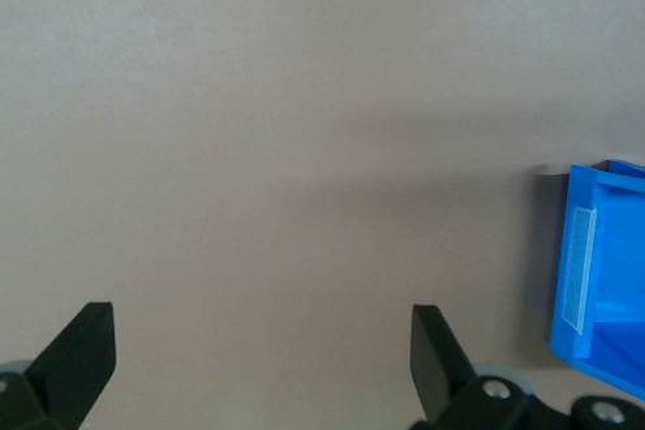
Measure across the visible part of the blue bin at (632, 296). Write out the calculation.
True span ≈ 25.7 cm
Edge pixels: (630, 163), (630, 392)
Span in the image = 392 - 163 = 229 px
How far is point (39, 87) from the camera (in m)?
0.619
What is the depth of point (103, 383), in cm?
14.4
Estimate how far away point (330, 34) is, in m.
0.614
